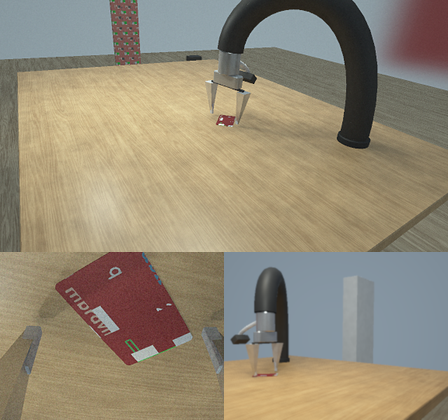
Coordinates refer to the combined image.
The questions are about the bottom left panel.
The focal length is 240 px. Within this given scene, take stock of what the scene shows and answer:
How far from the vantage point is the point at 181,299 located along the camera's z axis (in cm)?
14.1

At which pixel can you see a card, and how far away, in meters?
(126, 304), 0.143 meters

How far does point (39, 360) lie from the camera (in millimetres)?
183

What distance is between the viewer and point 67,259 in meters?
0.12

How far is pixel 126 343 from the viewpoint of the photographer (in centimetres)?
16.6

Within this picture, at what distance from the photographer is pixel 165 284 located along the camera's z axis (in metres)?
0.13

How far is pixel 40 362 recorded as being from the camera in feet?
0.60
